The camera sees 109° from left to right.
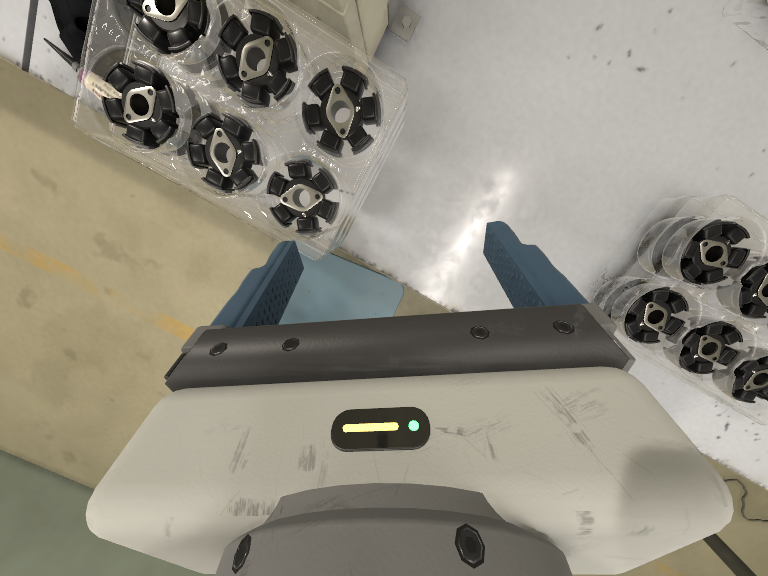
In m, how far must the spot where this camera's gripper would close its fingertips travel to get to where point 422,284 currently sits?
0.213

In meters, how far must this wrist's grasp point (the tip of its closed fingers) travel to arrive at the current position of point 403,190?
0.200

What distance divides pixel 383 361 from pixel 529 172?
0.346 meters

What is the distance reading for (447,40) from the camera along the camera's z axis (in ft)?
0.956

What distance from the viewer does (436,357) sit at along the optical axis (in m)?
0.066

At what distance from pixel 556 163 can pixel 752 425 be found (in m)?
0.499

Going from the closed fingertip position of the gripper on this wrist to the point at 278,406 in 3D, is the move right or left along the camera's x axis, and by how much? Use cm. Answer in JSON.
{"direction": "left", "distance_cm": 2.6}

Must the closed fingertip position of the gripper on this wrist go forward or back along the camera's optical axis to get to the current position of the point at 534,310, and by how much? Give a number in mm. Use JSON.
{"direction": "back", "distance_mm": 87}

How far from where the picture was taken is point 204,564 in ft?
0.203

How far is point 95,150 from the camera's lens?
3.555 feet

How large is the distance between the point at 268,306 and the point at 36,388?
2.265 m

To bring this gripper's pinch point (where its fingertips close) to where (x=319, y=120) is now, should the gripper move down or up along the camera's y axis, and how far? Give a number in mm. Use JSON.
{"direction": "up", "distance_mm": 122}

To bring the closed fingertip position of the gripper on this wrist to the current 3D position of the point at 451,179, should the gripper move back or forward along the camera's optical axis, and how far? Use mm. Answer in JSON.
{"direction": "forward", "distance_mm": 168}

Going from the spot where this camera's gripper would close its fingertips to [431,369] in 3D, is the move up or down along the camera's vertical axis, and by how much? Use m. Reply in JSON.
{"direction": "down", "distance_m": 0.043}

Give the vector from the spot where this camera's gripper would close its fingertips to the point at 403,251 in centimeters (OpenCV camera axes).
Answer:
(2.2, -2.3, 19.6)

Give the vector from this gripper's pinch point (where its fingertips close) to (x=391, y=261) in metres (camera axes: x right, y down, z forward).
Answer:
(0.006, -0.011, 0.200)

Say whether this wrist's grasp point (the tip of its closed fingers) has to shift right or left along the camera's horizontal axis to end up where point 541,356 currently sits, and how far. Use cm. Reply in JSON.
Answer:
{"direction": "right", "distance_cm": 3.3}

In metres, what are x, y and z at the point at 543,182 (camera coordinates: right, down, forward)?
(0.190, -0.126, 0.326)

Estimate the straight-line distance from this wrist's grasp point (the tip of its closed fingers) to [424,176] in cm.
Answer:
20.7

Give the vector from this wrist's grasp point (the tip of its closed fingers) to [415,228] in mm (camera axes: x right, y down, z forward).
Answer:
(37, -51, 186)
